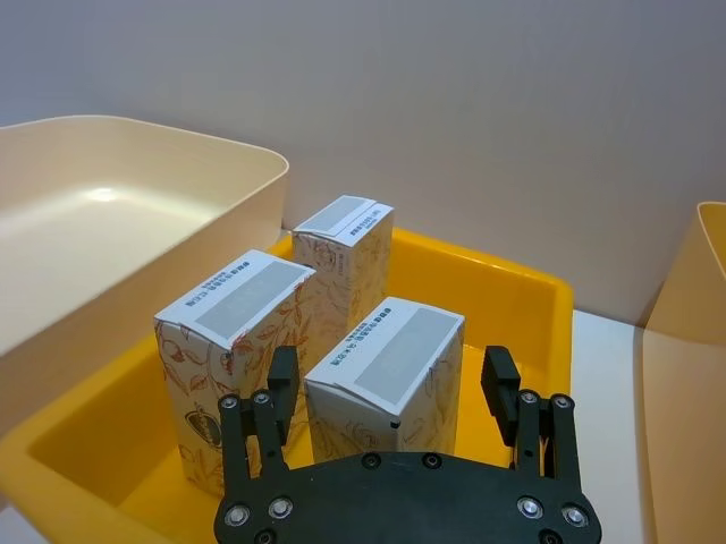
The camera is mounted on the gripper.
Which is the far one, the point at x=667, y=56 or the point at x=395, y=197? The point at x=395, y=197
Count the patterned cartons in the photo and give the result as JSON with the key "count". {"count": 3}
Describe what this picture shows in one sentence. A robot gripper is positioned over a yellow bin holding small cardboard boxes with leafy patterns, with other plastic containers on either side.
Figure out the depth difference between the point at x=557, y=252 and the closer yellow tray at x=528, y=305 8.8 centimeters
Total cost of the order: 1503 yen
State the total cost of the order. The total cost of the order is 1503 yen.
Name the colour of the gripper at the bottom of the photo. The gripper is black.
